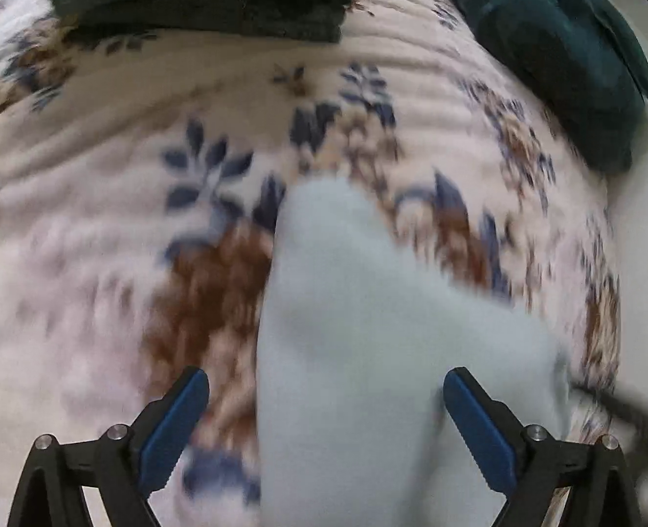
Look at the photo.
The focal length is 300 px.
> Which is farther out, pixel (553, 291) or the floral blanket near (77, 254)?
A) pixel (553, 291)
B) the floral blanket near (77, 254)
A
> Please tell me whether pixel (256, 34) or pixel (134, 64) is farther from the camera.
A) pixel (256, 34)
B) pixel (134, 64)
A
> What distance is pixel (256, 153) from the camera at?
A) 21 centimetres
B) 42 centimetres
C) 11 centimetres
A
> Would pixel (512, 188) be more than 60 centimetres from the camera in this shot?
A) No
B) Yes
A
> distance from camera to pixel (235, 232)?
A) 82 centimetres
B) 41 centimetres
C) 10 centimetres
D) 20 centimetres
D
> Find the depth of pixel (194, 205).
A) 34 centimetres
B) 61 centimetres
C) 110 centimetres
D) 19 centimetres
D
